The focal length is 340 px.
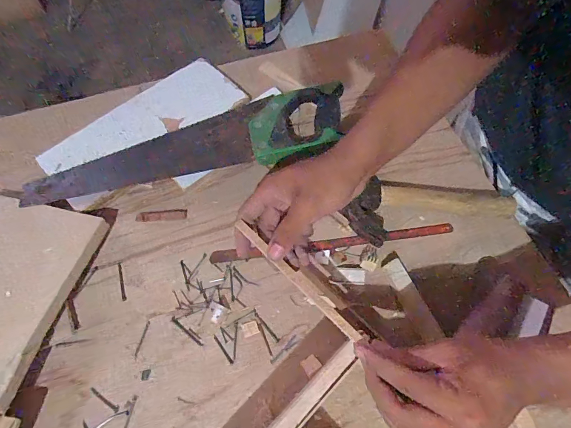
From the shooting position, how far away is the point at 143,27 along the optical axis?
19.45 inches

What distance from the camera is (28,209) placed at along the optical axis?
0.427 meters

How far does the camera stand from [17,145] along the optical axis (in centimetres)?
50.6

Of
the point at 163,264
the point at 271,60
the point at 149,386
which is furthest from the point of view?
the point at 271,60

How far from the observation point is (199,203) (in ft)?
1.498

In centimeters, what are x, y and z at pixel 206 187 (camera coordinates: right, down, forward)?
(-10.8, -3.6, 46.7)

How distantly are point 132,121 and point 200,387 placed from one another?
364mm

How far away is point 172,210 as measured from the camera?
45.0cm

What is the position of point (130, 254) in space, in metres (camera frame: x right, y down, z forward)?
(-0.195, 0.051, 0.428)

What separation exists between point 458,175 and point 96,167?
19.87 inches

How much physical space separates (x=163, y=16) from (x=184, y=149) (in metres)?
0.199

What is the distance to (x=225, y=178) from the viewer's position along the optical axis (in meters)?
0.473

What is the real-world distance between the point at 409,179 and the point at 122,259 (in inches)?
15.72

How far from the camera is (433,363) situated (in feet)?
0.920

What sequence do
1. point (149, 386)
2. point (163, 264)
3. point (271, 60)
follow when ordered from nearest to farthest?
1. point (149, 386)
2. point (163, 264)
3. point (271, 60)

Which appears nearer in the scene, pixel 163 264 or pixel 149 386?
pixel 149 386

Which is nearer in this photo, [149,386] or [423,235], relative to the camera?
[149,386]

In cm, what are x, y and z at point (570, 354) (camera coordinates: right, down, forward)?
(22.4, 11.1, 26.8)

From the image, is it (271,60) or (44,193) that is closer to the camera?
(44,193)

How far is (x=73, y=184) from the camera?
0.443m

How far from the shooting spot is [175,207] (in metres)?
0.456

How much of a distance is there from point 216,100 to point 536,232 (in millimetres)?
489

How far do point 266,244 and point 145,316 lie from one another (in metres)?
0.177
